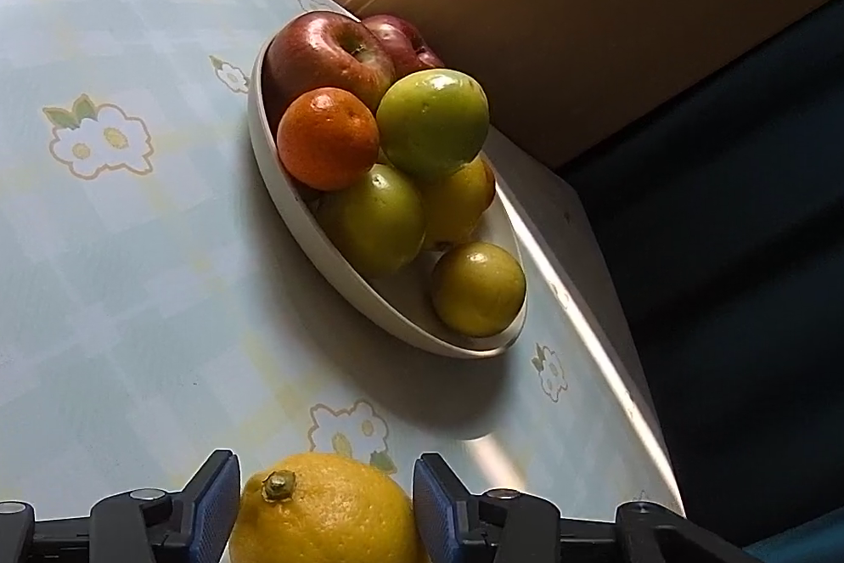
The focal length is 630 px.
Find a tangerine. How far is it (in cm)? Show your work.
Pixel: (327, 130)
Edges: (288, 105), (365, 173)
Apparent size = sqrt((365 - 288)**2 + (173 - 105)**2) = 103 px
True size ~ 4.2 cm
Depth = focal length * true size / apparent size = 630 * 4.2 / 103 = 25.7 cm
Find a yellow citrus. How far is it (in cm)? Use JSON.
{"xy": [327, 551], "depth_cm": 12.9}
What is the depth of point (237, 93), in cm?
28.6
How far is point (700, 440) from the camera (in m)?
0.571
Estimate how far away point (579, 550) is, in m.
0.093
